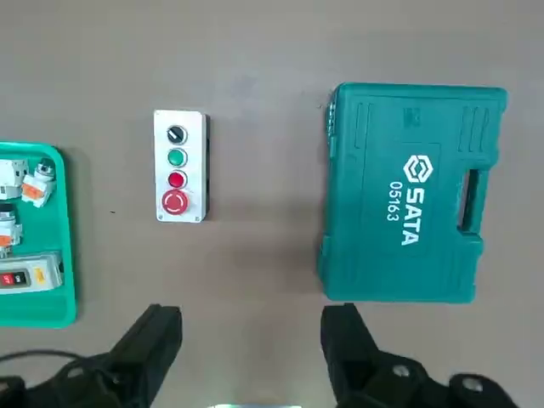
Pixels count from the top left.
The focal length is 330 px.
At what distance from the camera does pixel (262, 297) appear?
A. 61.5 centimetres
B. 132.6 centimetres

A. 61.5 centimetres

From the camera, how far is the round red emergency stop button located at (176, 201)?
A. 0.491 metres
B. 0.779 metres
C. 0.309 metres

A. 0.491 metres

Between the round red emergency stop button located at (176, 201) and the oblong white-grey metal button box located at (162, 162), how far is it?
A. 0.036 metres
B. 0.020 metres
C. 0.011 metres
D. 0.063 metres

D. 0.063 metres

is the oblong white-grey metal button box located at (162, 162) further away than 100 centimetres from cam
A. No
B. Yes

A. No

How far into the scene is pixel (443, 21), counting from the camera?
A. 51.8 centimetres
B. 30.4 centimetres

A. 51.8 centimetres

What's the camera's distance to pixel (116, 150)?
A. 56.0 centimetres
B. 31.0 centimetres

A. 56.0 centimetres

